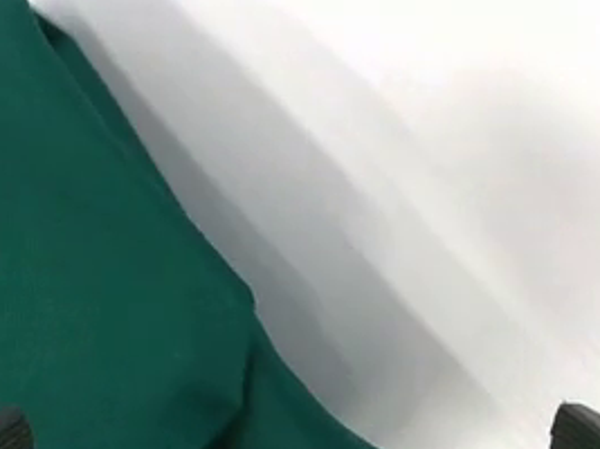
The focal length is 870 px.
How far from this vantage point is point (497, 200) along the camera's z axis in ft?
0.895

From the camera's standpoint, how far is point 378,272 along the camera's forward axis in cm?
28.5

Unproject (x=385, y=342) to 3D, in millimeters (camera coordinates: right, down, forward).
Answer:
(28, 39, 281)

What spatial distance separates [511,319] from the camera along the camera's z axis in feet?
0.876

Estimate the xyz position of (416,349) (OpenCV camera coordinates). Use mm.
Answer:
(37, 40, 277)

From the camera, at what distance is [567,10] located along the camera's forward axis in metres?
0.272

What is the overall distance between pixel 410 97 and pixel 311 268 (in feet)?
0.211

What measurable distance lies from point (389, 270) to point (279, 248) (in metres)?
0.040

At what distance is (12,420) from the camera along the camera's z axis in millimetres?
140

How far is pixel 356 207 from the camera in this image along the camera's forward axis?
0.290 metres

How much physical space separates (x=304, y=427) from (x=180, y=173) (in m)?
0.112

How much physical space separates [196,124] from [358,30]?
66 millimetres

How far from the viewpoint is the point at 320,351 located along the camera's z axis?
290 mm

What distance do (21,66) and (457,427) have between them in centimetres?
19.1

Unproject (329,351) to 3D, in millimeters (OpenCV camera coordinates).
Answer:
(10, 43, 289)

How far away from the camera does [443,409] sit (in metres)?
0.272

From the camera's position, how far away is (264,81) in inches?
12.14

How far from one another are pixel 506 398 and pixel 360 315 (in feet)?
0.177
